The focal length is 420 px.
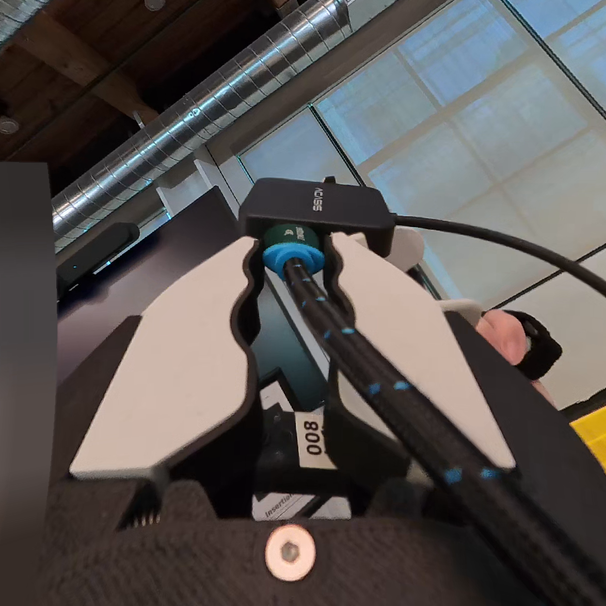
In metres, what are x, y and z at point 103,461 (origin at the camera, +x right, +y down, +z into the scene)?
(-0.031, 0.024, 0.067)

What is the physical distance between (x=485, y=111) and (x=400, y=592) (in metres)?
3.388

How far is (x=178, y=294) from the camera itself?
0.101 metres

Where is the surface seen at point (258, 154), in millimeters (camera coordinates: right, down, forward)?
(-375, -1239, 3278)

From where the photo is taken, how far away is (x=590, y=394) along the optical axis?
2.638 m

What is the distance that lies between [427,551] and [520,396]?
36 mm

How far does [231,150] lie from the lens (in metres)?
3.259

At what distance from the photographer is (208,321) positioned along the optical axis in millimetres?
93

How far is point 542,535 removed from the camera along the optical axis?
0.054 m

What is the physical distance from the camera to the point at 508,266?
2.820m

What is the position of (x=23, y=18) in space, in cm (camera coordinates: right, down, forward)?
(-109.5, -111.8, 149.5)

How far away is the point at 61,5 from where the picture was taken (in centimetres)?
218.1

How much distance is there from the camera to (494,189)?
2.841 metres

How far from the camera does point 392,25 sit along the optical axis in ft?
9.538
